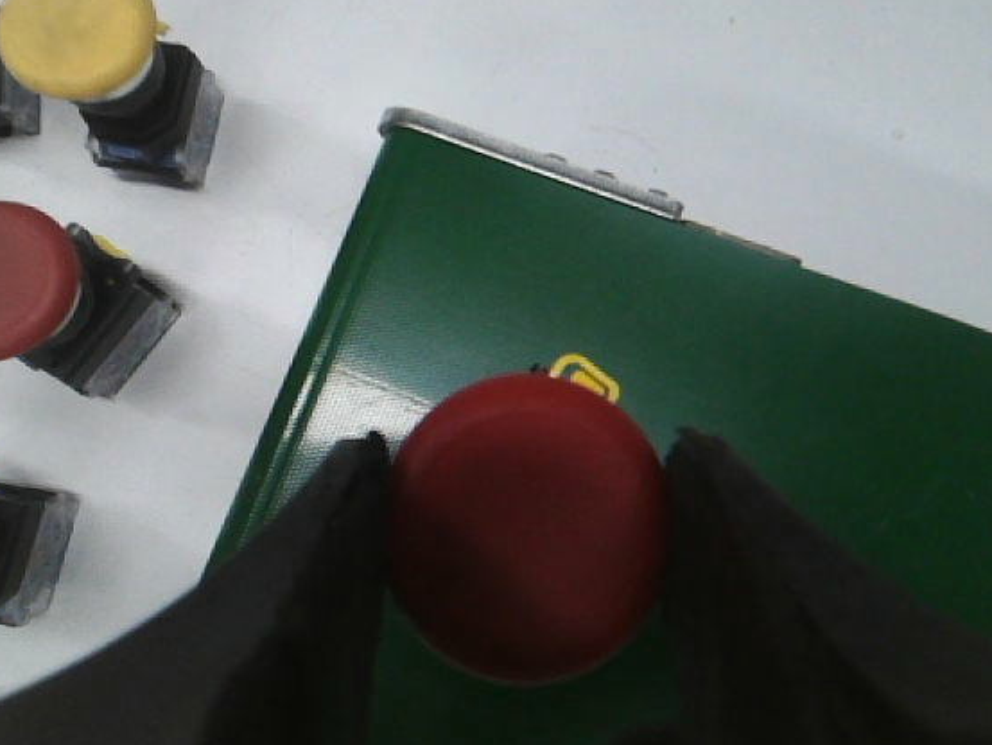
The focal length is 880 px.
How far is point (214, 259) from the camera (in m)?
0.280
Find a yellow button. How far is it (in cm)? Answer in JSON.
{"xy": [76, 33], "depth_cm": 21.5}
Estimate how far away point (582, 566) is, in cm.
11.4
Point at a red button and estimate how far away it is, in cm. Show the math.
Pixel: (8, 279)
Opposite edges: (16, 203), (16, 356)
Size in the image = 356 − 203 = 153 px
Physical size ≈ 3.5 cm
Depth = focal length × physical size ÷ size in the image = 880 × 3.5 ÷ 153 = 20.1 cm
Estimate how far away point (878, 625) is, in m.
0.075
